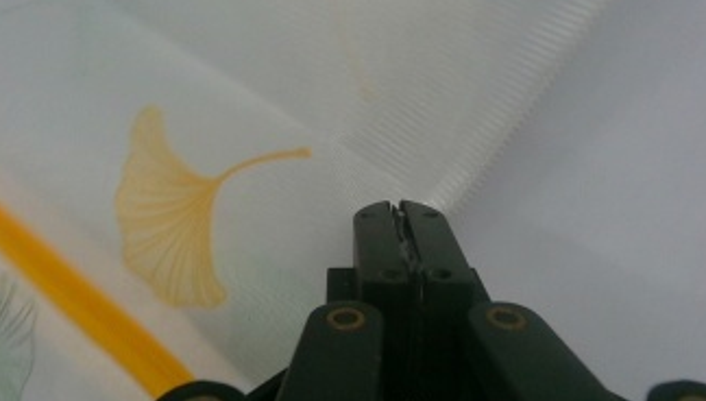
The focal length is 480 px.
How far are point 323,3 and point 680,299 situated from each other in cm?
15.1

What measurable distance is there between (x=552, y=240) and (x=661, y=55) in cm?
7.1

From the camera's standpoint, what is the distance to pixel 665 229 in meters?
0.136

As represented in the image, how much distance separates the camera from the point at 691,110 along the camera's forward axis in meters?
0.144

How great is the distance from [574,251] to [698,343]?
40 millimetres

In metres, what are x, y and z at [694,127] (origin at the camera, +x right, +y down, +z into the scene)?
(0.103, -0.022, 0.143)

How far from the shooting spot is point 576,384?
5.7 centimetres

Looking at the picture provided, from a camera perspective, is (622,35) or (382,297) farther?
(622,35)

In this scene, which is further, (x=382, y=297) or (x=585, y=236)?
(x=585, y=236)

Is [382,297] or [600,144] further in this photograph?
[600,144]

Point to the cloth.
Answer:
(221,86)

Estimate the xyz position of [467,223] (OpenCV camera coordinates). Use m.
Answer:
(0.031, 0.006, 0.130)

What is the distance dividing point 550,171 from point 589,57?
4.1 cm

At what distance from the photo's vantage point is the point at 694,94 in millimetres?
145

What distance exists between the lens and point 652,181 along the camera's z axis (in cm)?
14.0

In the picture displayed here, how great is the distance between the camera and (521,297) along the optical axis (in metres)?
0.135

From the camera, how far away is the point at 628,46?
154 mm

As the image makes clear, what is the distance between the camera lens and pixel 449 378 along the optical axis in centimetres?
7.9
